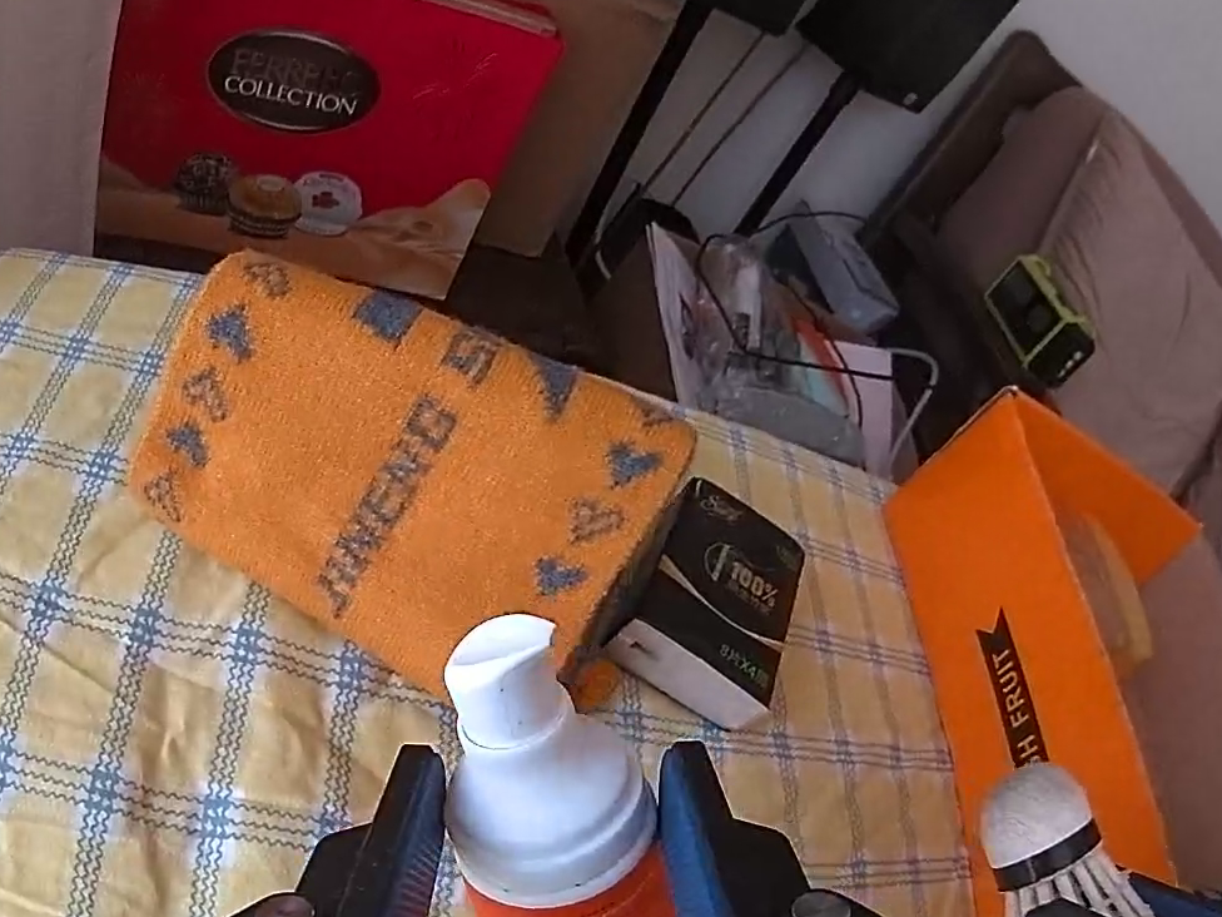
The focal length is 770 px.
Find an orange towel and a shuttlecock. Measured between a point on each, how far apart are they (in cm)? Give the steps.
Orange towel: at (418, 479), depth: about 18.3 cm
Shuttlecock: at (1038, 828), depth: about 13.1 cm
Gap across the image: about 15.3 cm
Depth gap = 18.3 - 13.1 = 5.2 cm
Straight-line distance = sqrt(gap across the image^2 + depth gap^2) = sqrt(15.3^2 + 5.2^2) = 16.2 cm
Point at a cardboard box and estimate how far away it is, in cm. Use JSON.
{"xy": [1183, 756], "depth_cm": 34.7}
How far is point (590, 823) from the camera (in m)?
0.102
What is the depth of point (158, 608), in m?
0.188
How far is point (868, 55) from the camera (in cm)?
65.8
